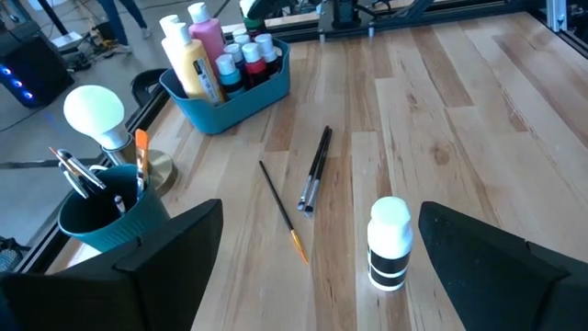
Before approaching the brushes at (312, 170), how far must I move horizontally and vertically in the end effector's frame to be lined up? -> Right: 0.4 in / down: 3.1 in
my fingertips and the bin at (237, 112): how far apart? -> 15.8 in
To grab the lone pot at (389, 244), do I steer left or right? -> Right
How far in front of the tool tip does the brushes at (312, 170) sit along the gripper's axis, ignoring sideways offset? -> 10.4 in
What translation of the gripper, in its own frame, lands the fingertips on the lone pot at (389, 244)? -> Right: 2.3 in / down: 2.8 in / forward: 3.5 in
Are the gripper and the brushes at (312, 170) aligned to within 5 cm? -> No
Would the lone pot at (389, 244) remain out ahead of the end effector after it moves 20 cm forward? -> No
